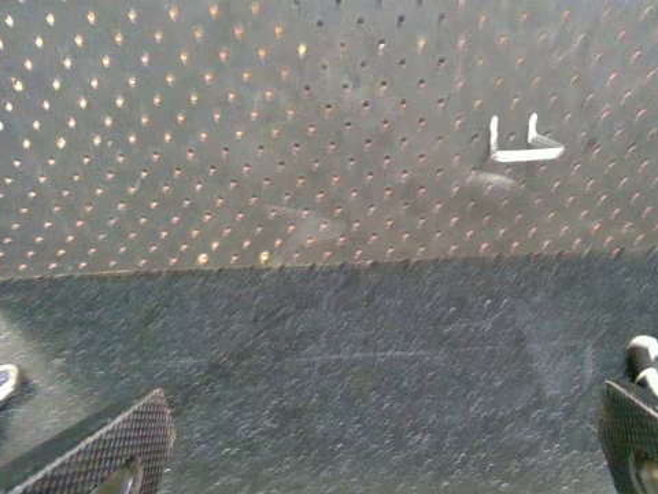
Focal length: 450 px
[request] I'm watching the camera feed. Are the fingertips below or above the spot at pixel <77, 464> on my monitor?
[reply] above
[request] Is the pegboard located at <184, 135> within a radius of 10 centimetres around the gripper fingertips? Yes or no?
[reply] no
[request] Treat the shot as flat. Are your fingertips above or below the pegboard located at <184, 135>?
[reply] below
